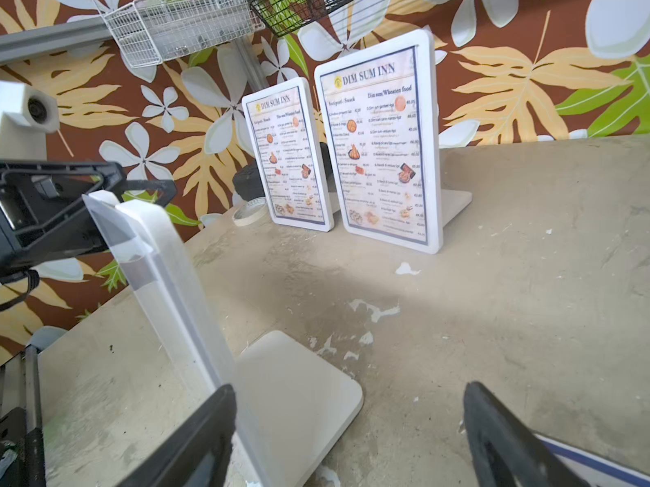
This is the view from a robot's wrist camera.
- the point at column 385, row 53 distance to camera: 274 mm
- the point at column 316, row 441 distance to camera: 229 mm
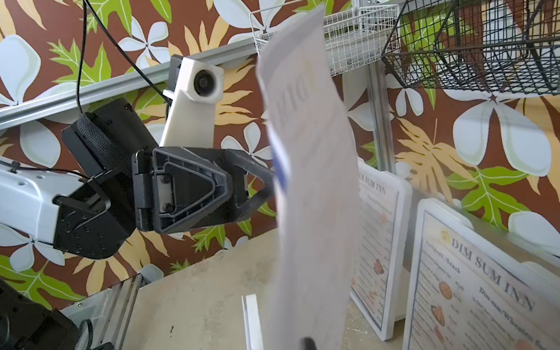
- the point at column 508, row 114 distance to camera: 454 mm
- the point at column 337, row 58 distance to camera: 561 mm
